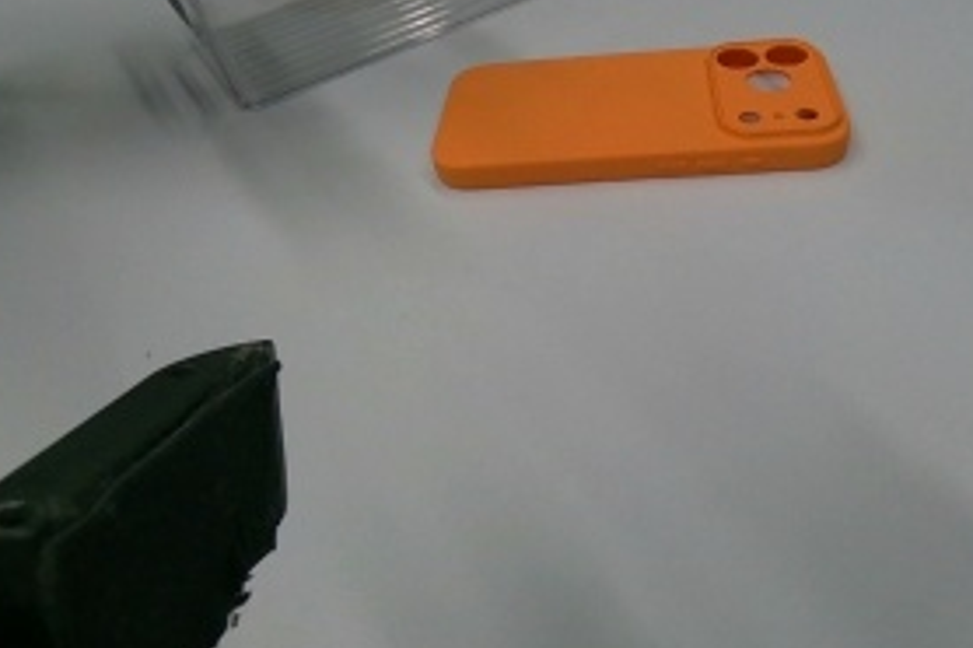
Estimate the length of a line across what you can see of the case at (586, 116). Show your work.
Actual size ≈ 15.1 cm
Endpoints: (440, 125), (842, 101)
Size in pixels = √((842 − 440)² + (125 − 101)²) = 403 px
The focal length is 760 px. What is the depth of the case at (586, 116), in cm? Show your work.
Depth = focal length × actual size / size in pixels = 760 × 15.1 / 403 = 28.5 cm
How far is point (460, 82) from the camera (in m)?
0.32
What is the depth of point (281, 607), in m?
0.18
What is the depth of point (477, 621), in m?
0.17
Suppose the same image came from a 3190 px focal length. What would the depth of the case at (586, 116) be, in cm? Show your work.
Depth = focal length × actual size / size in pixels = 3190 × 15.1 / 403 = 119.5 cm
